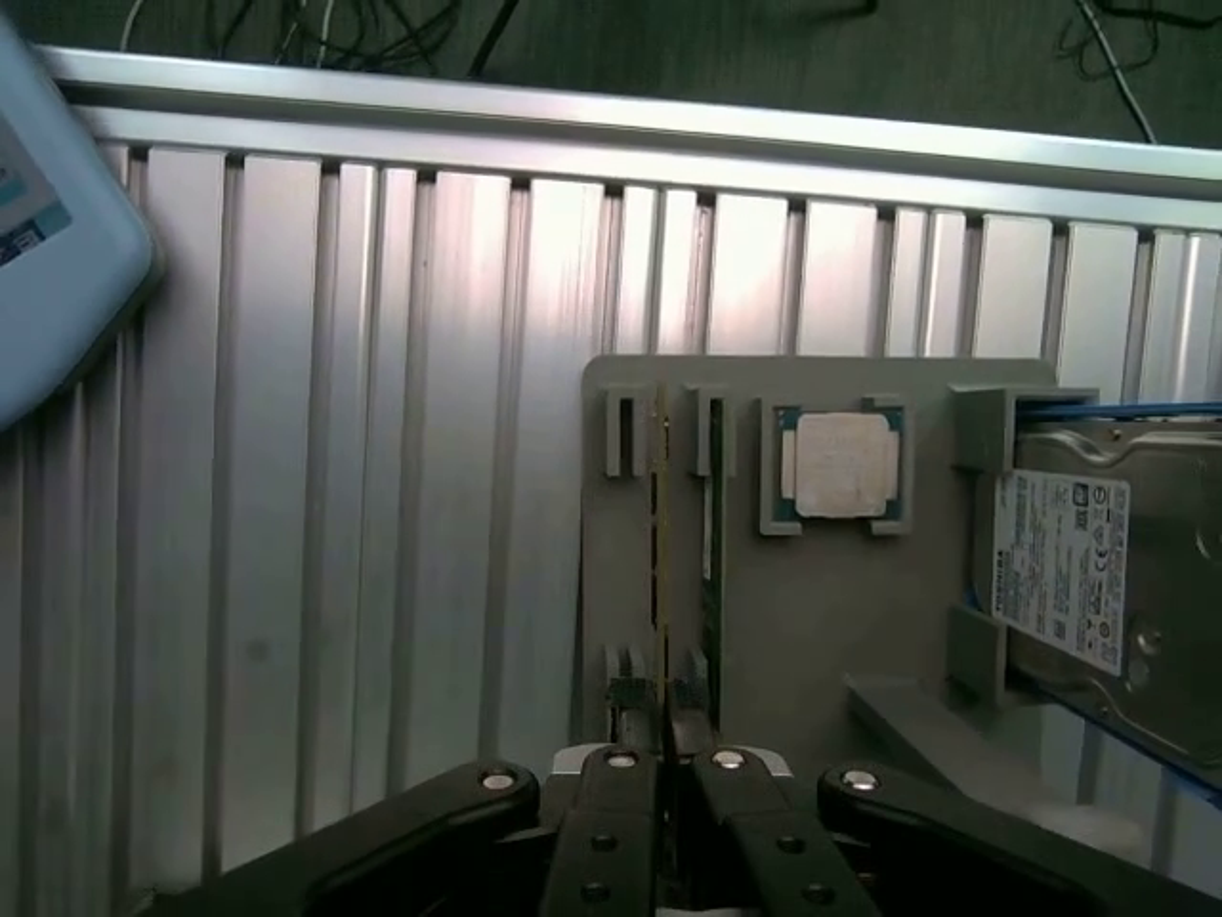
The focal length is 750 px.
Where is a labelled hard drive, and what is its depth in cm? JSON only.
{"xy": [1072, 572], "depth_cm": 25.7}
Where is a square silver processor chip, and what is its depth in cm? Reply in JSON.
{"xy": [839, 467], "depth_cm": 31.0}
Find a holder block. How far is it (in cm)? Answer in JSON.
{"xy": [802, 629], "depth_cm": 32.6}
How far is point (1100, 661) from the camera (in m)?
0.24
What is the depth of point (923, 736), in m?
0.28
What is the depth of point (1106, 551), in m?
0.24
